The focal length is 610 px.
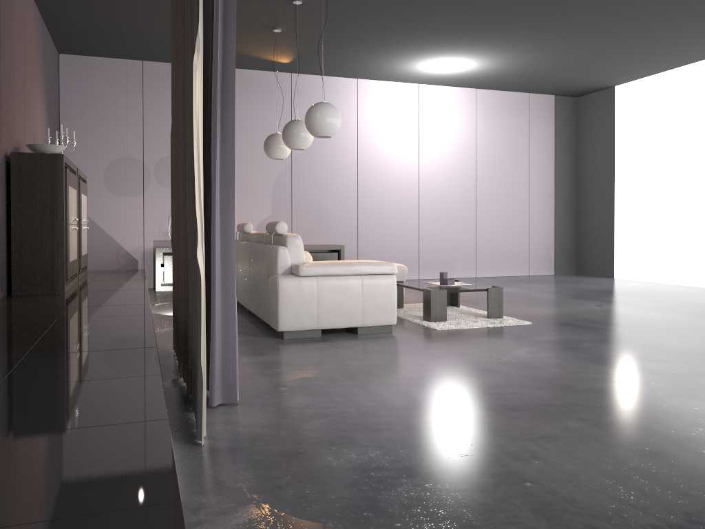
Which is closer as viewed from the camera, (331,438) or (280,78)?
(331,438)

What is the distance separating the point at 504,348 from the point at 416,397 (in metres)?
1.37

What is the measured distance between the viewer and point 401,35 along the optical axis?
6980 mm

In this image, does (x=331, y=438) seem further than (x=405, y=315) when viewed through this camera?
No

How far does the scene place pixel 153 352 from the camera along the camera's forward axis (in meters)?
2.48

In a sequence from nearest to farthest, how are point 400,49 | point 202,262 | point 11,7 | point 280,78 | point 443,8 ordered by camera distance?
1. point 202,262
2. point 11,7
3. point 443,8
4. point 400,49
5. point 280,78

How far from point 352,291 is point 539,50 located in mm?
4709

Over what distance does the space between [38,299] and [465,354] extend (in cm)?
300

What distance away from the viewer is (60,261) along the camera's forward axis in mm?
4673

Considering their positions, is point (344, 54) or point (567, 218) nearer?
point (344, 54)

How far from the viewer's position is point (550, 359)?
370cm

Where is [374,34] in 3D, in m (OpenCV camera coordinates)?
(0.25, -2.27, 6.93)

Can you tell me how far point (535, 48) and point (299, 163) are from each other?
11.5ft

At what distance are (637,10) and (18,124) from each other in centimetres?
594

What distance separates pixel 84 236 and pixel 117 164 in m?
1.96

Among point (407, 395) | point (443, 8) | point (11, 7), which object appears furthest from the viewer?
point (443, 8)

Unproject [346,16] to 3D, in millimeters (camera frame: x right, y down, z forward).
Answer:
(-61, -2266, 6337)

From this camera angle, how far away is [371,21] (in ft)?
21.4

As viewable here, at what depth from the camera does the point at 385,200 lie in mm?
9176

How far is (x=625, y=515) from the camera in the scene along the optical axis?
1705mm

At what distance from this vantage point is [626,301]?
6597 millimetres

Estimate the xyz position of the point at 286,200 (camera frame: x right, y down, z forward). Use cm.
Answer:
(-93, -49, 867)

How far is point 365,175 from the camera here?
29.7ft
